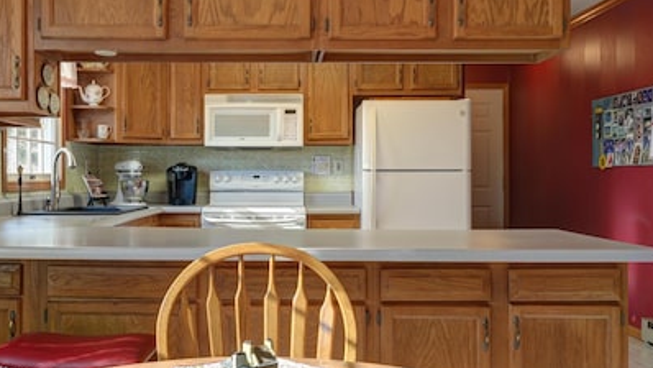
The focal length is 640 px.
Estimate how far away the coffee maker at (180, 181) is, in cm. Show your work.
Opposite edges: (182, 162), (182, 206)
True span ≈ 34.6 cm
Span in pixels = 206 - 162 = 44 px
Distance = focal length · true span / span in pixels = 640 · 34.6 / 44 = 503.3 cm
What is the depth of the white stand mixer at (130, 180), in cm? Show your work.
Opposite edges: (130, 159), (130, 206)
True span ≈ 37.3 cm
Span in pixels = 206 - 159 = 47 px
Distance = focal length · true span / span in pixels = 640 · 37.3 / 47 = 507.9 cm
